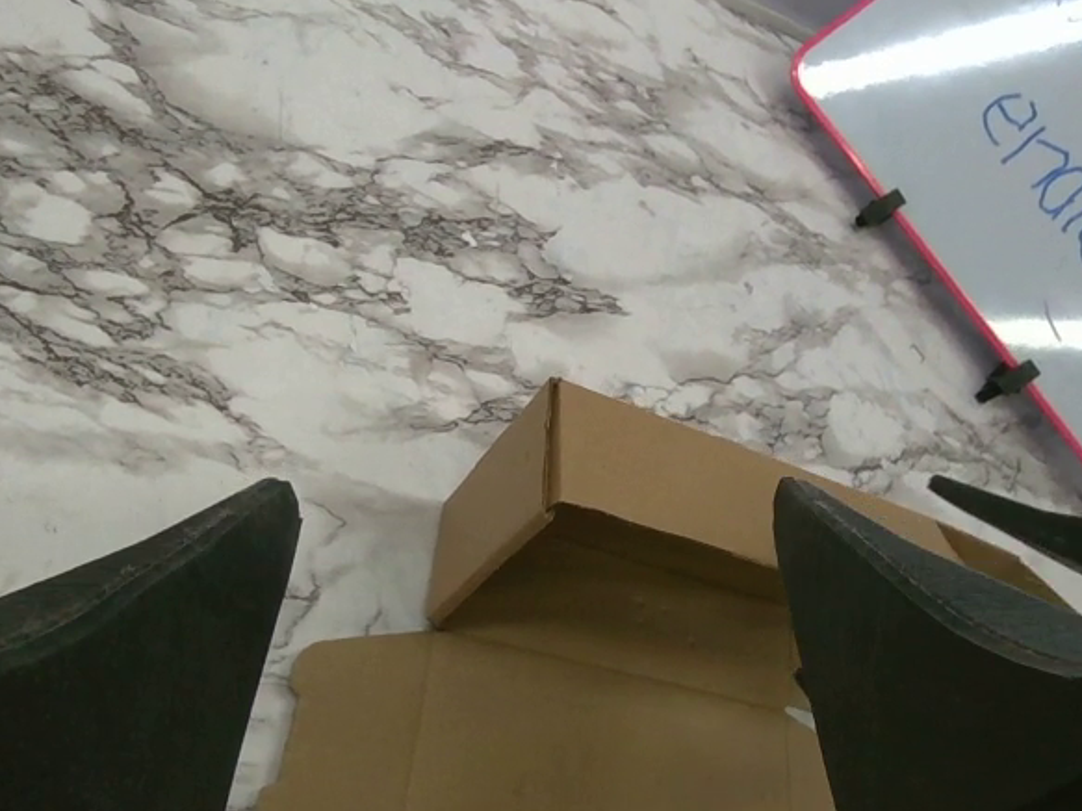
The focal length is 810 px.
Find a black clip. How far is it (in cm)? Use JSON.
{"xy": [1008, 377], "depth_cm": 55.3}
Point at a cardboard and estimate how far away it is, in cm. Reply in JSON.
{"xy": [583, 711], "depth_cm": 31.4}
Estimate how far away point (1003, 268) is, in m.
0.56
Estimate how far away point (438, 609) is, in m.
0.29
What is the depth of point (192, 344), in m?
0.30
